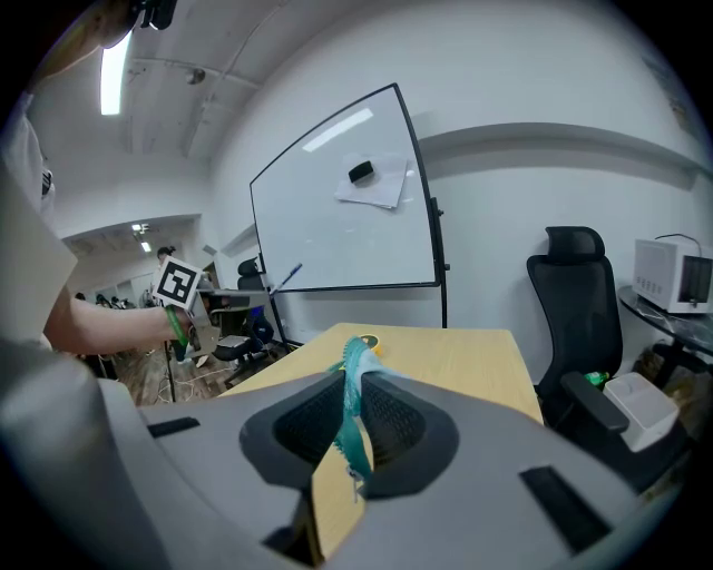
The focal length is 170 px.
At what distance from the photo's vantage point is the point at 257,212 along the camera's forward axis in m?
1.06

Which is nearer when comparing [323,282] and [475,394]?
[475,394]

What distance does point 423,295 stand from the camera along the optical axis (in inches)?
36.46

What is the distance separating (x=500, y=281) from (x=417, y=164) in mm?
685

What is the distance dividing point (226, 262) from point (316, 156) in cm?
233.9

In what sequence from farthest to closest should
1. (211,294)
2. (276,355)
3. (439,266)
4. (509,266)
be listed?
(276,355) > (509,266) > (439,266) > (211,294)

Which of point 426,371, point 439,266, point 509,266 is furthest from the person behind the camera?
point 509,266

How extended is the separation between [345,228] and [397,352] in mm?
572

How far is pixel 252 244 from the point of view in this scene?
5.670 ft

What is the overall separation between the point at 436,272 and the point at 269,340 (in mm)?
1558

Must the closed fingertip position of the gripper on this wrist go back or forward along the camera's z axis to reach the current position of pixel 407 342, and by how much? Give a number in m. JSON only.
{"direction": "forward", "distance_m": 0.341}

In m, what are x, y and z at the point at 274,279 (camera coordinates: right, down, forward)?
(-0.599, -0.064, 1.152)

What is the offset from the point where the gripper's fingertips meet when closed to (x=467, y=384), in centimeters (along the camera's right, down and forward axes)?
(20.9, 12.3, 14.3)

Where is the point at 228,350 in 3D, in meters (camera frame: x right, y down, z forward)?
(-1.049, 0.506, 1.139)

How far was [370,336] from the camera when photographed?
0.43 metres

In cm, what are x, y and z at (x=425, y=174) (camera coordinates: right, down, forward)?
(24.9, -41.9, 51.8)

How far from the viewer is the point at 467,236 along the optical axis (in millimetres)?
736

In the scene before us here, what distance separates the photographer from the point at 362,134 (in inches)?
22.37

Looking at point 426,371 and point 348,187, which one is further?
point 348,187

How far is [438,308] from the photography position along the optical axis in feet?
2.96

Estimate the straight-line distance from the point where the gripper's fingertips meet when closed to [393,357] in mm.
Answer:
323

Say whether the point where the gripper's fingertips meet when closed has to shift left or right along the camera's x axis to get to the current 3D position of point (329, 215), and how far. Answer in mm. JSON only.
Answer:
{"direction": "left", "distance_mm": 126}

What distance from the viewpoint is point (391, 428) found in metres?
0.07

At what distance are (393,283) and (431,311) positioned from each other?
390mm

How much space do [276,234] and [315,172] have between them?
0.48 m

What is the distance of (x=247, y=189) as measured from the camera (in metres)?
1.34

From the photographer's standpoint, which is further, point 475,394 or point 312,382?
point 475,394
